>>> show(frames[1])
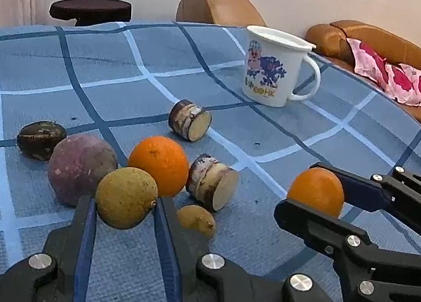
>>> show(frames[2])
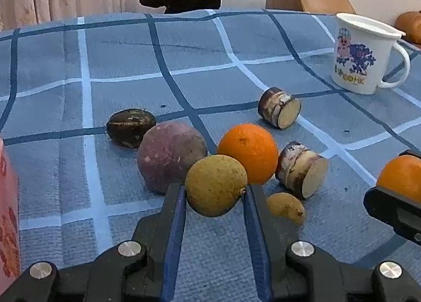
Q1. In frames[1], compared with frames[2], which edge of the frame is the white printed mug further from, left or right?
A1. right

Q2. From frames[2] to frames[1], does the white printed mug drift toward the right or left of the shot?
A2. left

